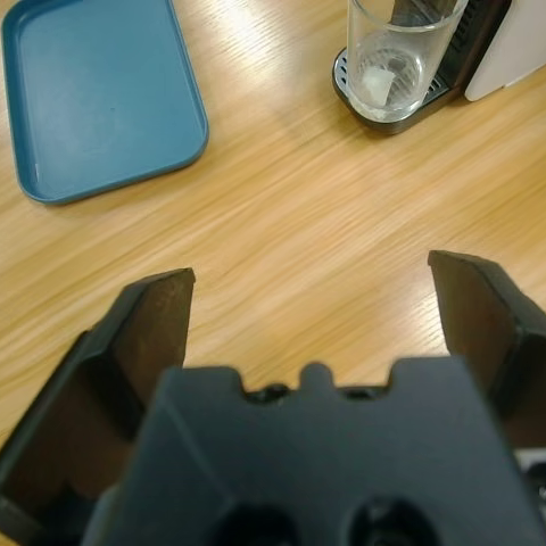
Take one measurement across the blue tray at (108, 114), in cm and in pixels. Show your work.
Physical span: about 17.5 cm
Edge pixels: (8, 106), (194, 80)
Apparent span = sqrt((194 - 8)^2 + (106 - 80)^2) = 188 px
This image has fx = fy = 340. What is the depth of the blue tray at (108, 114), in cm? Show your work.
Distance = focal length * physical span / apparent span = 340 * 17.5 / 188 = 31.6 cm
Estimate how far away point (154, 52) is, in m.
0.32
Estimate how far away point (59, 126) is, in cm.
30.6
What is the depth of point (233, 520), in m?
0.04
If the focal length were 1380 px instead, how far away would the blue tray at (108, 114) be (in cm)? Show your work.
Distance = focal length * physical span / apparent span = 1380 * 17.5 / 188 = 128.5 cm
